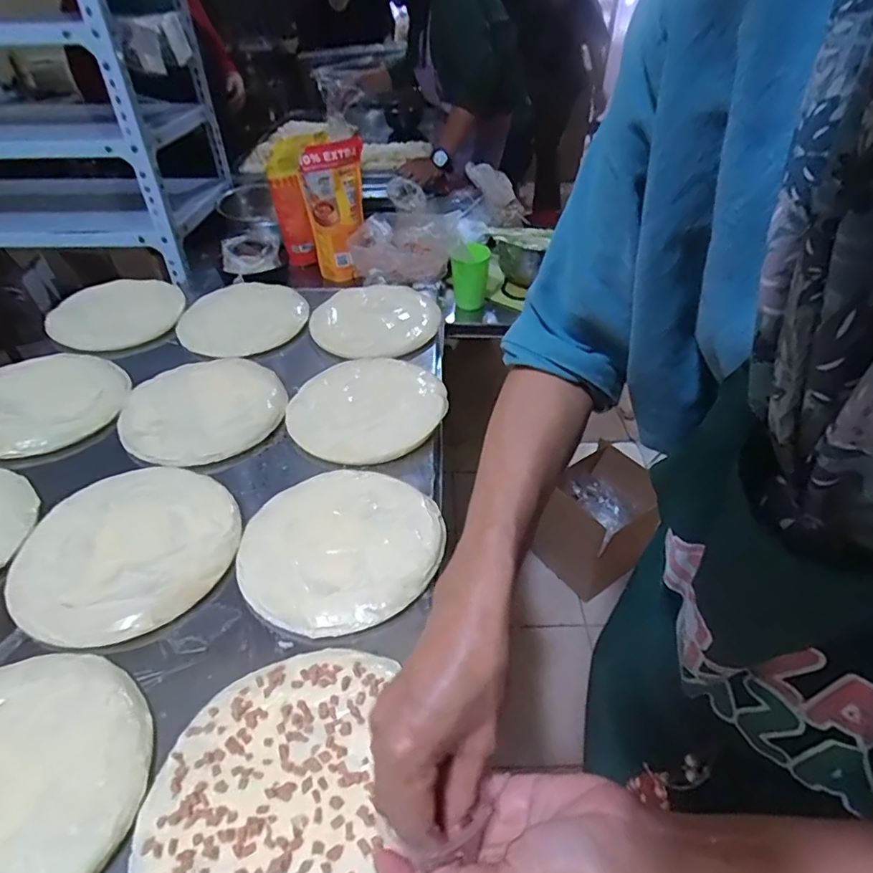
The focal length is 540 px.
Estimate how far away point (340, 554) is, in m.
0.528
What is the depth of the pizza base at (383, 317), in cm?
85.0
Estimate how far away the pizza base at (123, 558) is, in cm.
53.6
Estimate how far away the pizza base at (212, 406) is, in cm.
70.6
